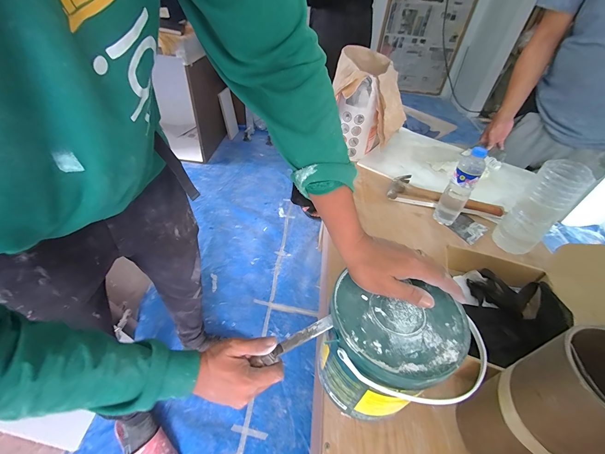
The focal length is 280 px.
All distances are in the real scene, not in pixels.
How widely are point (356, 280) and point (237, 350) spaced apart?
7.63 inches

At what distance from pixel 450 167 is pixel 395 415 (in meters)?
0.817

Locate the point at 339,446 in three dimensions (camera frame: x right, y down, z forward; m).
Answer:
(0.055, 0.328, 0.411)

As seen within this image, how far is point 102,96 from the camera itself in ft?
0.722

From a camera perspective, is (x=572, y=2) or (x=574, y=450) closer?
(x=574, y=450)

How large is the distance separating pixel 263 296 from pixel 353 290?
969 mm

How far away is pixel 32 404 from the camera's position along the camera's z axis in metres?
0.285

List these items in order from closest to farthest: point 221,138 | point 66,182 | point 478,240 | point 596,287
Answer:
point 66,182
point 596,287
point 478,240
point 221,138

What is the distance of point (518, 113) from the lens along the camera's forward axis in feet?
3.351

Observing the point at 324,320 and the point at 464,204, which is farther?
the point at 464,204

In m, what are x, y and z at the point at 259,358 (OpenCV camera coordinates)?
(-0.062, 0.191, 0.399)

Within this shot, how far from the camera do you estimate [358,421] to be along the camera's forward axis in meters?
0.434

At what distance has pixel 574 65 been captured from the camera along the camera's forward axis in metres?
0.852

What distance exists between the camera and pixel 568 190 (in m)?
0.593

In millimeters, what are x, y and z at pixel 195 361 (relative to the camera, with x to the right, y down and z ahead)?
(-150, 188, 385)

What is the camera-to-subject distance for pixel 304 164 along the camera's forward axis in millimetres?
350

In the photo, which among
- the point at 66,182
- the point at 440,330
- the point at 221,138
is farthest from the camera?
the point at 221,138

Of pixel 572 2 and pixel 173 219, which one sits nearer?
pixel 173 219

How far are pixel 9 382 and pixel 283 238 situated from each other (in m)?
1.301

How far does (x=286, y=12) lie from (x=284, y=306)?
1129mm

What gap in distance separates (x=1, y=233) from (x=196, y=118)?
71.51 inches

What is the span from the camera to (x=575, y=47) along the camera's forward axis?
2.747 feet

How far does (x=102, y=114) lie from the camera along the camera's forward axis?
22.9 centimetres
